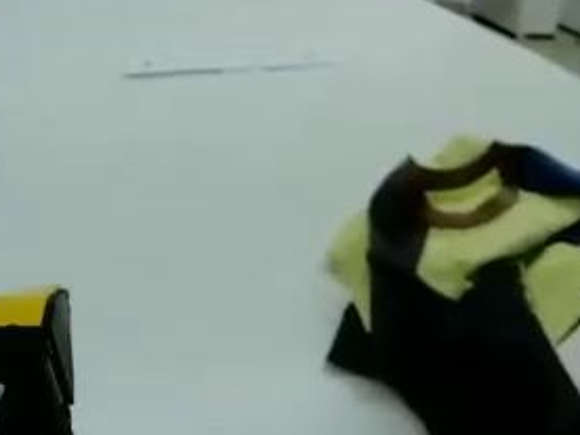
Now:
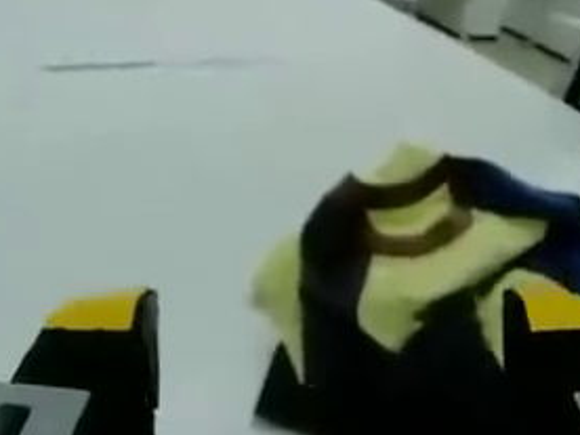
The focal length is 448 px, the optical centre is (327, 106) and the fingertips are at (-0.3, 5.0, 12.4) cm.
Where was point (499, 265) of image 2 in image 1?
[543, 238]
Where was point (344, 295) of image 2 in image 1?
[406, 256]
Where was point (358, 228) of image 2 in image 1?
[417, 205]
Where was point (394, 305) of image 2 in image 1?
[448, 269]
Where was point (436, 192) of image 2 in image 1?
[486, 175]
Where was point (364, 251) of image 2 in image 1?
[423, 224]
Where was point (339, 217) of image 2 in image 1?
[401, 196]
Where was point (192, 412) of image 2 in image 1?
[261, 363]
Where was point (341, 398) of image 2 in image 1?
[401, 348]
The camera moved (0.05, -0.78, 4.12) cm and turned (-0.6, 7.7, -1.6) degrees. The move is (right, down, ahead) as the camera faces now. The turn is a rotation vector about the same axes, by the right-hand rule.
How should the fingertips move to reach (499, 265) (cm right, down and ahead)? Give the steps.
Same point in image 1: (543, 238)
Lens distortion: large, but it has little effect on this depth
Corrected for the turn = (543, 238) rotated by (0.6, -7.7, 1.6) degrees = (469, 231)
Disparity in y = 231 − 265 = -34 px
Pixels from centre = 231 − 106 = 125 px
Depth = (focal length × move down − pixels from centre × move ahead) ÷ disparity = (448 × (-0.78) − 125 × 4.12) ÷ (-34) = (-349.44 − 515) ÷ (-34) = -864.44 ÷ (-34) = 25.4 cm
Right of the camera ≈ 10.8 cm
Down from the camera ≈ 10.0 cm
From the fingertips = (right, down, depth) − fingertips = (10.8, 10.0, 25.4) − (-0.3, 5.0, 12.4) = (11.1, 5.0, 13.0) cm
Is that point where the fingertips would close? no
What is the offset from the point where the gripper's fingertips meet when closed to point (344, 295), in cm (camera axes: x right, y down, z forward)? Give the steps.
Same point in image 1: (406, 256)
Lens distortion: large, but it has little effect on this depth
Corrected for the turn = (406, 256) rotated by (0.6, -7.7, 1.6) degrees = (341, 250)
Disparity in y = 250 − 295 = -45 px
Pixels from centre = 250 − 106 = 144 px
Depth = (focal length × move down − pixels from centre × move ahead) ÷ disparity = (448 × (-0.78) − 144 × 4.12) ÷ (-45) = (-349.44 − 593.28) ÷ (-45) = -942.72 ÷ (-45) = 20.9 cm
Right of the camera ≈ 0.9 cm
Down from the camera ≈ 9.4 cm
From the fingertips = (right, down, depth) − fingertips = (0.9, 9.4, 20.9) − (-0.3, 5.0, 12.4) = (1.2, 4.4, 8.5) cm
Is that point where the fingertips would close? no
